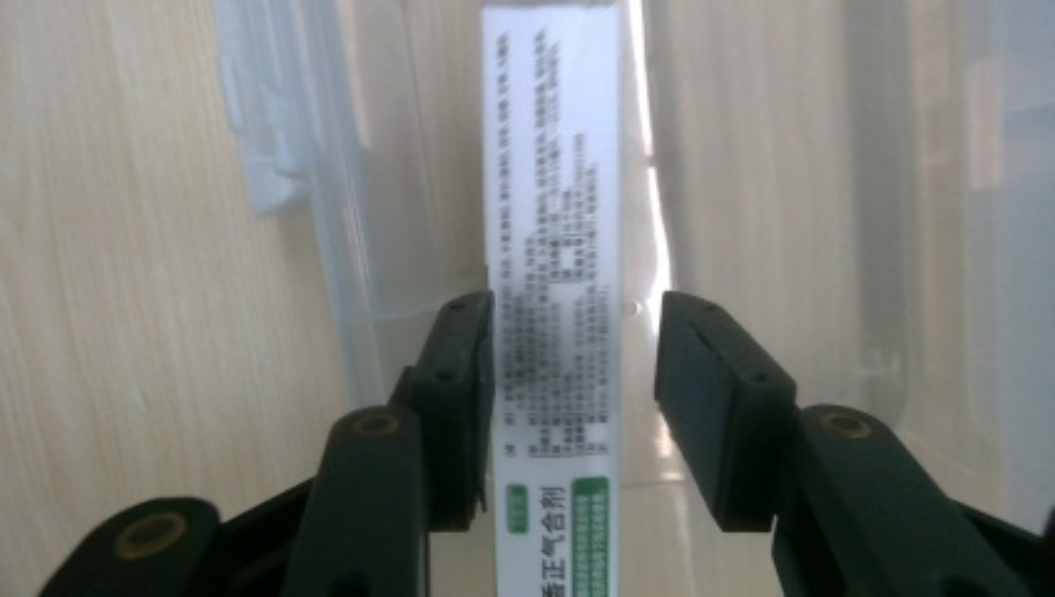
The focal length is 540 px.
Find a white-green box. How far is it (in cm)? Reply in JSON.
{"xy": [556, 249], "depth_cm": 10.9}
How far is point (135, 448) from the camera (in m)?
0.214
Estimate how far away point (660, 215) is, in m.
0.203
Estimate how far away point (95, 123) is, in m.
0.198
